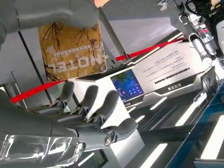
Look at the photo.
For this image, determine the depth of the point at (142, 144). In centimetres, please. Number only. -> 392.7
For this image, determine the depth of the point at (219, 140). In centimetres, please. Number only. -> 250.4
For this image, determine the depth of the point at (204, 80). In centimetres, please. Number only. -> 442.5
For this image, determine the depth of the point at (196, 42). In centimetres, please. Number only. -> 172.4
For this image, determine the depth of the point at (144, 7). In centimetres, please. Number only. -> 301.4
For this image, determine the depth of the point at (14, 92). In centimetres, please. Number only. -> 288.4
